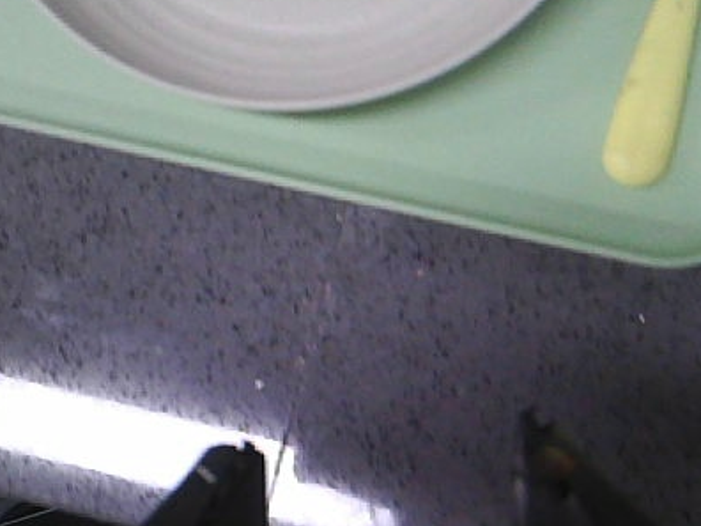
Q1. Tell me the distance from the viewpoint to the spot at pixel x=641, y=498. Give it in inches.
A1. 11.3 inches.

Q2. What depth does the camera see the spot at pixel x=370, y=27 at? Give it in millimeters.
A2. 309 millimeters.

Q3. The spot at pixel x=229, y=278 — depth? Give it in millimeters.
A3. 309 millimeters.

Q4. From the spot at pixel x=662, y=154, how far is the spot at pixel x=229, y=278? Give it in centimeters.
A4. 15.5 centimeters.

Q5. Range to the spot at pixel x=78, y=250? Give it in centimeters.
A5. 31.4 centimeters.

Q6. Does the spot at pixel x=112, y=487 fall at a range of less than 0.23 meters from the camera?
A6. No.

